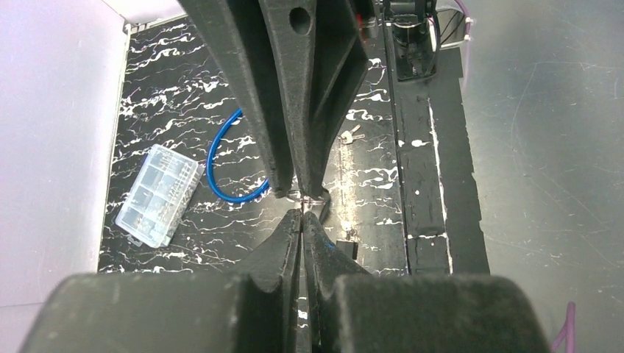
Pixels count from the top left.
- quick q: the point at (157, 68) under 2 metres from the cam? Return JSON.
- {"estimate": true}
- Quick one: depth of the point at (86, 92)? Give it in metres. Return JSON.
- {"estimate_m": 0.798}
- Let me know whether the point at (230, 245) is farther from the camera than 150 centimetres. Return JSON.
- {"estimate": false}
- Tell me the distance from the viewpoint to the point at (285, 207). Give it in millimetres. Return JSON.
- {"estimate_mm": 627}
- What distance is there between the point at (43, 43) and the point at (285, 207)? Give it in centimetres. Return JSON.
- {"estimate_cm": 66.7}
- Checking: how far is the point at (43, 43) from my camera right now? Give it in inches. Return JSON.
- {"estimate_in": 28.0}
